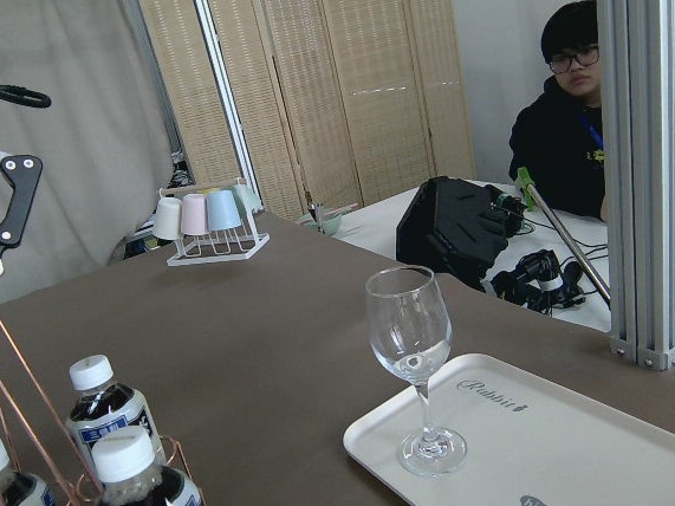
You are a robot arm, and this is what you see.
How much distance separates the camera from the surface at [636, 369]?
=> Its depth is about 0.609 meters.
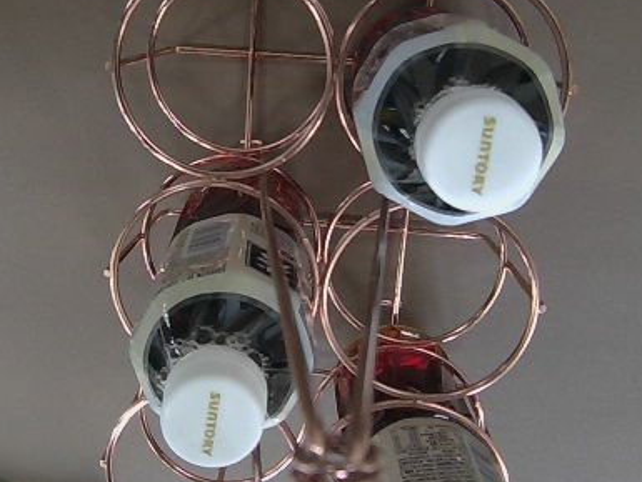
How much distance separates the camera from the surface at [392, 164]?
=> Its depth is about 0.272 meters.
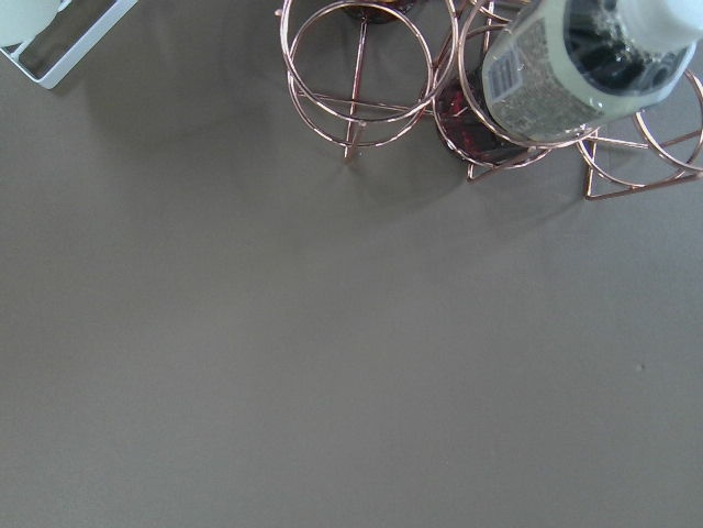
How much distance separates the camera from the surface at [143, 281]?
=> Its depth is about 0.357 meters.
